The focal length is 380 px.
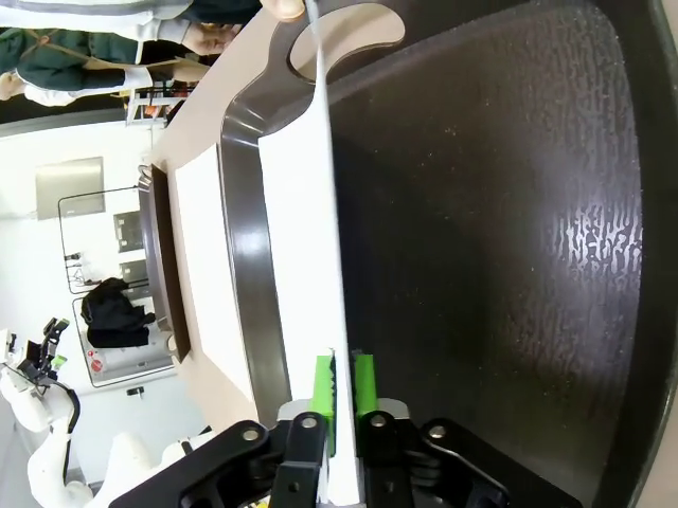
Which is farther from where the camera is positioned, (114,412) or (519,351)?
(114,412)

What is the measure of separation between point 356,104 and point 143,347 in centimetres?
475.3

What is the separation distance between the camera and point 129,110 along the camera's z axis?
2.825 meters

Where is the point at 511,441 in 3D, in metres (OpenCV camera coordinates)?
(0.069, 0.072, 0.133)

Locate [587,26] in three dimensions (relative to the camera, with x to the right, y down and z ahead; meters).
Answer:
(0.075, -0.072, 0.082)

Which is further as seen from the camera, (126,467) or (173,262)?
(126,467)

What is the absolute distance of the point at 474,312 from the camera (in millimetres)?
143

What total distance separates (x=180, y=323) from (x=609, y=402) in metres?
0.703

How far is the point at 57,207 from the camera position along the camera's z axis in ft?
11.011

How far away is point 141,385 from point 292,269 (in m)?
4.828

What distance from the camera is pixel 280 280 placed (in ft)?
0.912

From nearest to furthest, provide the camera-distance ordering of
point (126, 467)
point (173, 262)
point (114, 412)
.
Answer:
point (173, 262), point (126, 467), point (114, 412)

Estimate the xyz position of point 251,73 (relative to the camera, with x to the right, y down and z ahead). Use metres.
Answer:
(-0.074, -0.159, 0.286)

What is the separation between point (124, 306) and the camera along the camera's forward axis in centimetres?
373.6

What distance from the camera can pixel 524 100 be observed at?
10.8 cm

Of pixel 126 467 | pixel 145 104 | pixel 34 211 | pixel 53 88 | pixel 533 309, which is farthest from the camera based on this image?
pixel 34 211

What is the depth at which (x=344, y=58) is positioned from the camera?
173mm

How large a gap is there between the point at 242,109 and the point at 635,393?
0.277m

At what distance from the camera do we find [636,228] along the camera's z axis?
0.086 meters

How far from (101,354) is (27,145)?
261.0cm

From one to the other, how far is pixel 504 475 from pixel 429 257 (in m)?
0.100

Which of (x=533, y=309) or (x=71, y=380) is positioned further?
(x=71, y=380)

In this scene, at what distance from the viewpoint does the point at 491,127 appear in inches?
4.81
